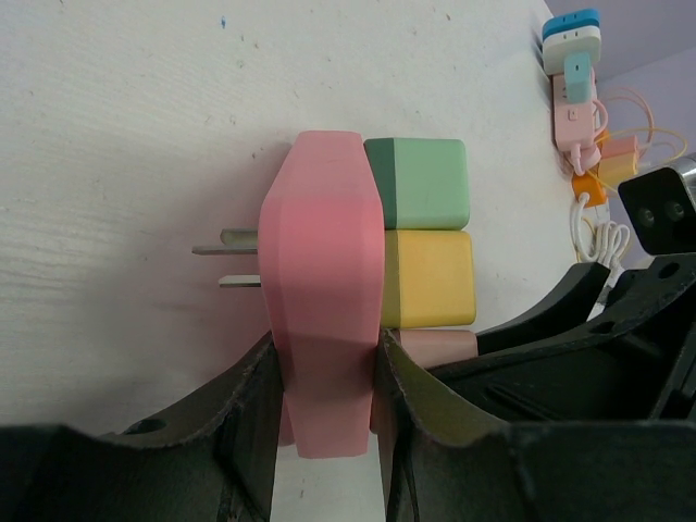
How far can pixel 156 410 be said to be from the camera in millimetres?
154

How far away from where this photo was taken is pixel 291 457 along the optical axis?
0.194m

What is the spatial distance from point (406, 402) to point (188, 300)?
0.115m

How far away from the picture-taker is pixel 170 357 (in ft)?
0.525

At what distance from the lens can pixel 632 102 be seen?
802 millimetres

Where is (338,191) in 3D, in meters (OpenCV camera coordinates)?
(-0.004, -0.018, 0.108)

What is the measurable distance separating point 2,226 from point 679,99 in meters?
0.974

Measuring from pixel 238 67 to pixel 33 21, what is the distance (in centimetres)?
8.0

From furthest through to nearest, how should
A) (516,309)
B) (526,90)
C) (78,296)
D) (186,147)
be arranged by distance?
(526,90), (516,309), (186,147), (78,296)

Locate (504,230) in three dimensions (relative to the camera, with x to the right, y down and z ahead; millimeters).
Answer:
(140, -32, 397)

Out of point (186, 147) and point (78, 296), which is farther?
point (186, 147)

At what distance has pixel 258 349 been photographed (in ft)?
0.391

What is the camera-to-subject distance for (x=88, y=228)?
146 mm

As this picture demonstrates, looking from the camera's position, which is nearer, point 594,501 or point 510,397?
point 594,501

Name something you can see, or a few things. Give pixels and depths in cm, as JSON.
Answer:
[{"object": "pink triangular socket", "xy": [324, 283], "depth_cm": 10.2}, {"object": "brown plug", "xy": [435, 347], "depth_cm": 16.9}]

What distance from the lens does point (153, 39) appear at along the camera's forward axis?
171 millimetres

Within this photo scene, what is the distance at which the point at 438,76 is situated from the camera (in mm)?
343

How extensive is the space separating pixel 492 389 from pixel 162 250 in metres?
0.135
